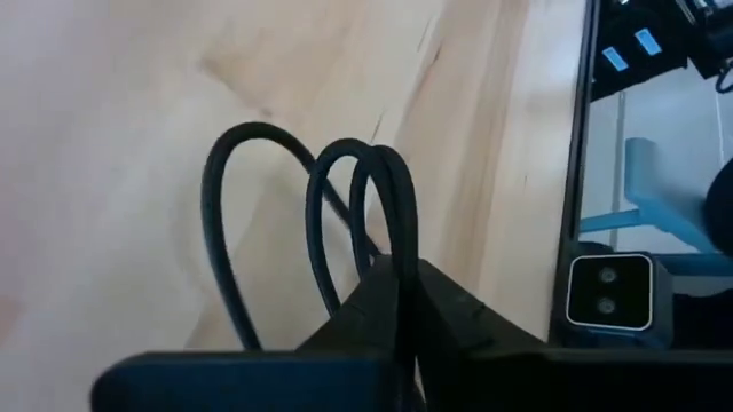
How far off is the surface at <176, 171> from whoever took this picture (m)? 0.128 m.
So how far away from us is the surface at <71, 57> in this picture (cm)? 11.7 cm.
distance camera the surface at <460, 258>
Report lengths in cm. 19.4 cm.
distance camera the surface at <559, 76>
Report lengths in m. 0.290 m.
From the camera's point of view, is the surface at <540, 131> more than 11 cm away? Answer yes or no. Yes.
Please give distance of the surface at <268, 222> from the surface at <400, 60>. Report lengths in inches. 4.6 in.
